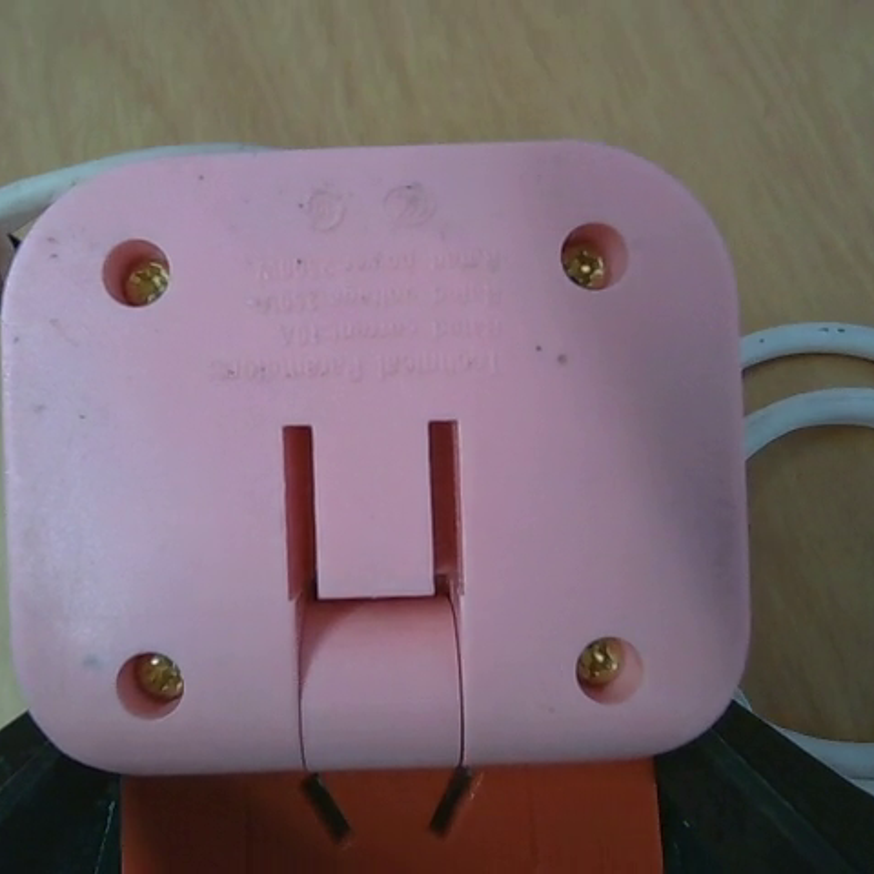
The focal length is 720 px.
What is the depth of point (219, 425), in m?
0.064
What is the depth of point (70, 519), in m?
0.063
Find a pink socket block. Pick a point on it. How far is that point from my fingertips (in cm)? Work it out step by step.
Where the fingertips would meet: at (387, 685), depth: about 9.5 cm
Pink socket block: at (381, 465), depth: about 6.4 cm
Ahead = object depth - fingertip depth = 6.4 - 9.5 = -3.1 cm
Right of the fingertips: about -0.1 cm
Down from the fingertips: about -3.1 cm
Total distance = sqrt(ahead^2 + right^2 + down^2) = sqrt((-3.1)^2 + (-0.1)^2 + (-3.1)^2) = 4.4 cm
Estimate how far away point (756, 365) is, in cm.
17.0
